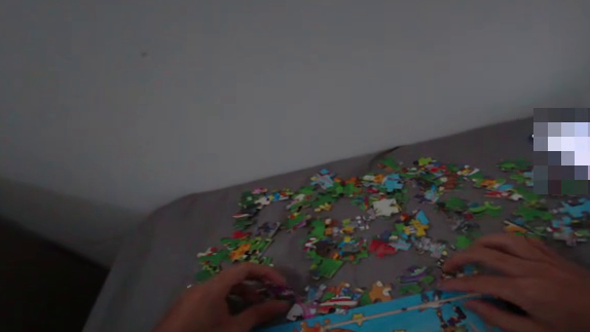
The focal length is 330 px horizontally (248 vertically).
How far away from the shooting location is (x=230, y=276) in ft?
0.909

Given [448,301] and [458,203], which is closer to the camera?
[448,301]

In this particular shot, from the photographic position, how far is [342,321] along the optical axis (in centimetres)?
27.0

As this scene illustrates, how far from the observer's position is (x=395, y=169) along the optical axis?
0.434m

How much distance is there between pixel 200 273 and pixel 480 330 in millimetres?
296

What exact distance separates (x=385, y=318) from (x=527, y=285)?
127 mm

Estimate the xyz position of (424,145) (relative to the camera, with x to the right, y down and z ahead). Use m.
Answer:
(0.190, -0.041, 0.462)

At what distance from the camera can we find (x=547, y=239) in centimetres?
26.8

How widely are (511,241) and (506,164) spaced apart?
195mm

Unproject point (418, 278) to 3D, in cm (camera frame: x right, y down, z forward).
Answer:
(11.6, 14.1, 28.2)

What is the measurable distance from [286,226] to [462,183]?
0.741ft

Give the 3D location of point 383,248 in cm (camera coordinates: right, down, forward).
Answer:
(9.2, 11.5, 32.6)

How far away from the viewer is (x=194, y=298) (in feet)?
0.845

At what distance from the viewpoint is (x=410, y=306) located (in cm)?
25.9

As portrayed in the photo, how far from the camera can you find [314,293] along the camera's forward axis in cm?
30.9

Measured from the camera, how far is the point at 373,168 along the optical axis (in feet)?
1.474

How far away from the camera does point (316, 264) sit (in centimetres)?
33.9

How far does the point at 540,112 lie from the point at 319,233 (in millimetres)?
354

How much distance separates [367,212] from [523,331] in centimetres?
22.0
